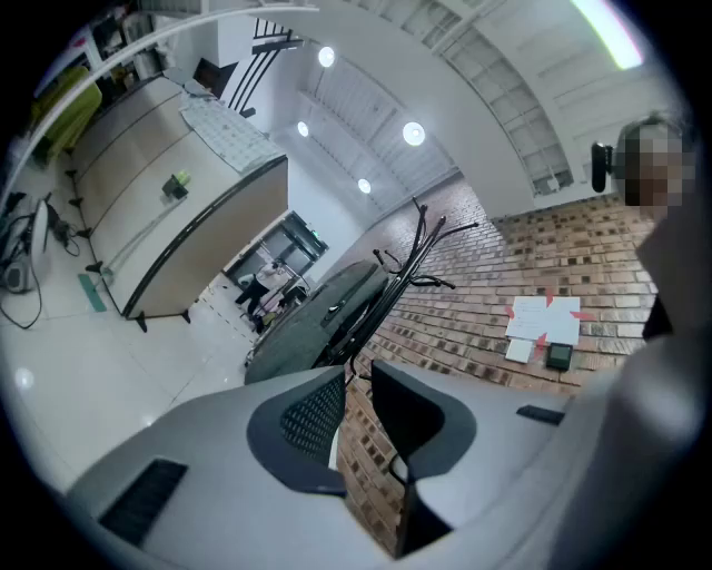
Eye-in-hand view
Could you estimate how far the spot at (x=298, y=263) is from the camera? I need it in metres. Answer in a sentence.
The scene depth at the spot at (x=298, y=263) is 4.58 metres.

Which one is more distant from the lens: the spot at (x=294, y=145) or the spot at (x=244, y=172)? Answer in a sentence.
Checking the spot at (x=294, y=145) against the spot at (x=244, y=172), the farther from the camera turns out to be the spot at (x=294, y=145).

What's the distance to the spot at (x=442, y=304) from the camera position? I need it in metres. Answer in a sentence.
The spot at (x=442, y=304) is at a depth of 0.94 metres.

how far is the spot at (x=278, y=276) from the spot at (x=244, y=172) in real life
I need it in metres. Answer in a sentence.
distance from the spot at (x=244, y=172) to the spot at (x=278, y=276) is roughly 3.47 metres

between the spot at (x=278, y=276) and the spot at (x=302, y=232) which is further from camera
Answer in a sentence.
Between the spot at (x=278, y=276) and the spot at (x=302, y=232), the greater distance from the camera belongs to the spot at (x=302, y=232).

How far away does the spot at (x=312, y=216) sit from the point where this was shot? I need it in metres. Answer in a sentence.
The estimated depth of the spot at (x=312, y=216) from the camera is 4.53 metres.

